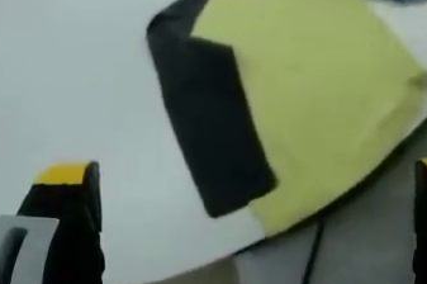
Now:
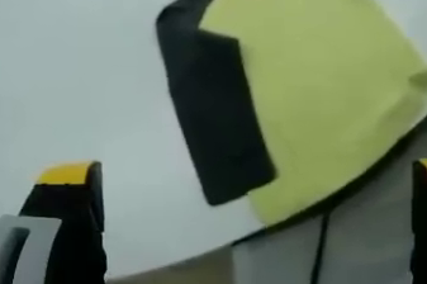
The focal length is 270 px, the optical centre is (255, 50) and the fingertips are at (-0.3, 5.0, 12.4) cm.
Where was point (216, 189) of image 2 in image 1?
[216, 200]
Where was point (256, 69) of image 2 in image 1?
[252, 76]
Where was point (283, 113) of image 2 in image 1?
[280, 120]
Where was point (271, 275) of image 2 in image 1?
[276, 283]
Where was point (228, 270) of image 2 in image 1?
[233, 277]
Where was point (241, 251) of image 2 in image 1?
[245, 259]
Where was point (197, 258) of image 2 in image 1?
[197, 269]
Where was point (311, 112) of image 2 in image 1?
[309, 118]
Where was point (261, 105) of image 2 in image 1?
[258, 113]
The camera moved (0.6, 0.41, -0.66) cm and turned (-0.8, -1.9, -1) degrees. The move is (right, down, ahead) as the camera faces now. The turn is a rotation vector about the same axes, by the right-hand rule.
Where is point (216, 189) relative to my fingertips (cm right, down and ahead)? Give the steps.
Match in image 1: (216, 200)
Lens distortion: too large to triangulate
Depth ≈ 27.8 cm
Right of the camera ≈ -4.5 cm
Down from the camera ≈ 15.8 cm
Offset = (right, down, depth) - fingertips = (-4.5, 15.8, 27.8) - (-0.3, 5.0, 12.4) = (-4.2, 10.8, 15.4) cm
Would the fingertips close on that exact spot? no
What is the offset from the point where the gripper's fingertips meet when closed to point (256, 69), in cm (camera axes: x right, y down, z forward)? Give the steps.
Match in image 1: (252, 76)
Lens distortion: small
Without the rotation = (252, 76) rotated by (0.8, 1.9, 1) degrees = (261, 72)
Disparity in x = 261 - 256 = 5 px, too small to triangulate
Depth ≈ 38.0 cm
Right of the camera = (x - centre x) * depth / focal length = (256 - 255) * 38.0 / 270 = 0.1 cm
Down from the camera = (y - centre y) * depth / focal length = (69 - 50) * 38.0 / 270 = 2.7 cm
Offset = (right, down, depth) - fingertips = (0.1, 2.7, 38.0) - (-0.3, 5.0, 12.4) = (0.4, -2.3, 25.6) cm
Would the fingertips close on that exact spot? no
